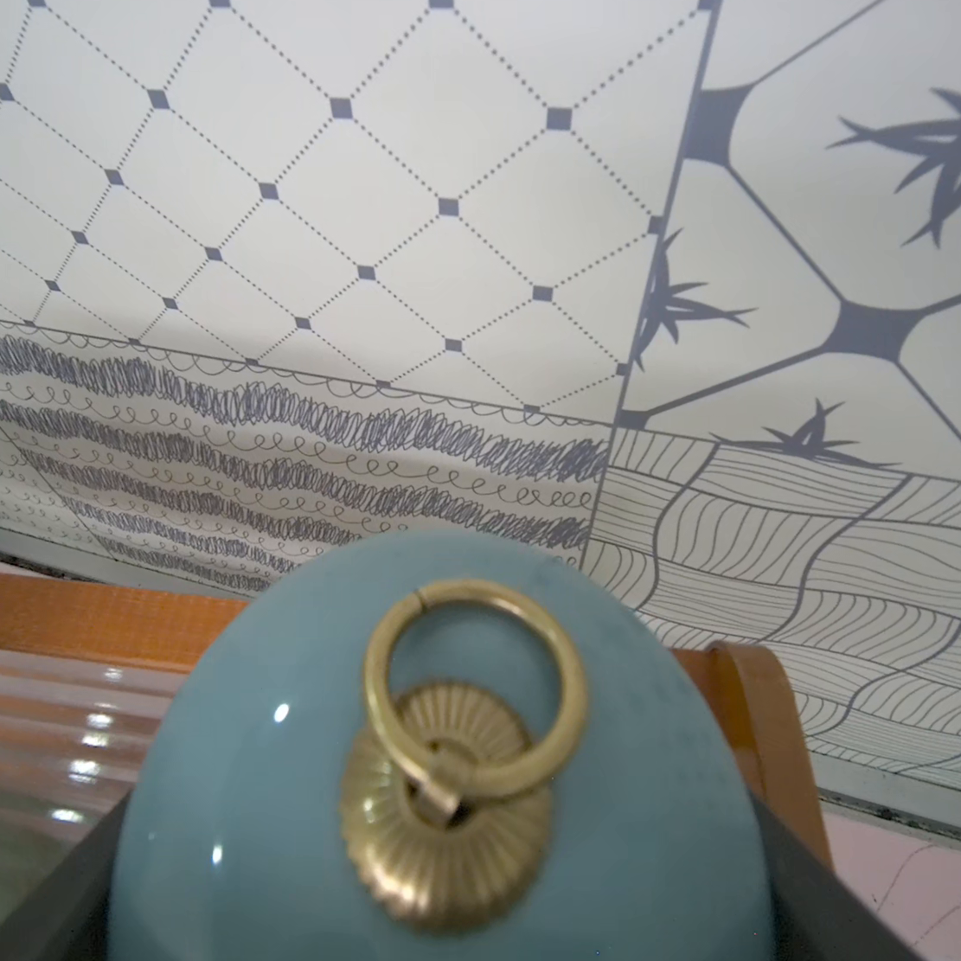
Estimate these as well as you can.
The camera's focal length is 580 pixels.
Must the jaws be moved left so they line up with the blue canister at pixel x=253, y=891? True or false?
True.
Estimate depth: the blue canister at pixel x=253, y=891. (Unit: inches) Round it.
Around 2 in.
